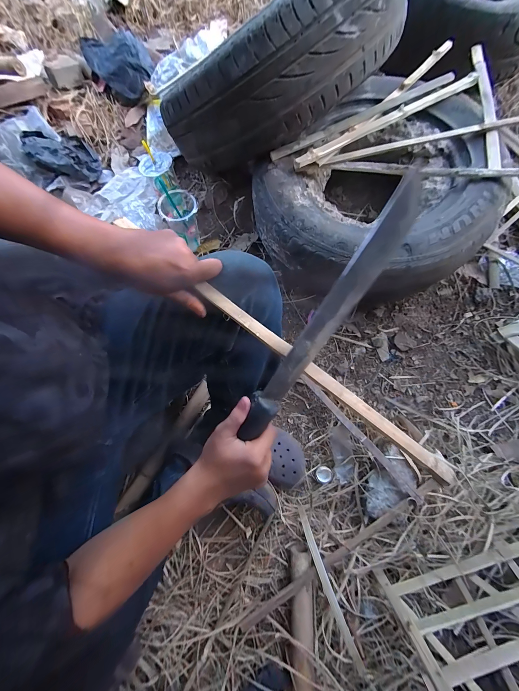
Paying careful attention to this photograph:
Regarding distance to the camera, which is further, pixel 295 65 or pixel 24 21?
pixel 24 21

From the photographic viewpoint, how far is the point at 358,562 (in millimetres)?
542

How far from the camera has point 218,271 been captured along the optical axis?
0.32 metres

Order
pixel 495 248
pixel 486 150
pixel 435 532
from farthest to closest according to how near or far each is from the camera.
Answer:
pixel 495 248 > pixel 486 150 > pixel 435 532

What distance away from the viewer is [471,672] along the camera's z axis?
37.0 centimetres

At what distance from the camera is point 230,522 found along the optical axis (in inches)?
24.33

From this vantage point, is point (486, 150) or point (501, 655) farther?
point (486, 150)

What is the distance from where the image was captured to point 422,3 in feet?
2.33

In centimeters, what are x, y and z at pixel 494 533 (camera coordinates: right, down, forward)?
(51.5, 41.1, 55.5)

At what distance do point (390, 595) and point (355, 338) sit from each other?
53.7cm

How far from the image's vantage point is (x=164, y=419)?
2.075 ft

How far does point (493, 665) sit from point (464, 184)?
85.8cm

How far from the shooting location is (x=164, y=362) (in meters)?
0.38

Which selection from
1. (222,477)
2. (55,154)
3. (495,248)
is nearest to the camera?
(222,477)

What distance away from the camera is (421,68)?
2.208 feet

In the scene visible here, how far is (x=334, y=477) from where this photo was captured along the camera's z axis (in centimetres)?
62.3

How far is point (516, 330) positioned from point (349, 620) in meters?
0.79

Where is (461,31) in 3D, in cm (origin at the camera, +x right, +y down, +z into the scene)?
(58.6, -91.0, 73.5)

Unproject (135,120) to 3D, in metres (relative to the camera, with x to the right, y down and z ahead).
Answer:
(-0.461, -0.840, 0.946)

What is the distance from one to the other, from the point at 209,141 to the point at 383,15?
15.65 inches

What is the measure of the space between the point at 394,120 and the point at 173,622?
1.26 metres

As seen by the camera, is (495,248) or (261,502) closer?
(261,502)

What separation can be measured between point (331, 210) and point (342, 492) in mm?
676
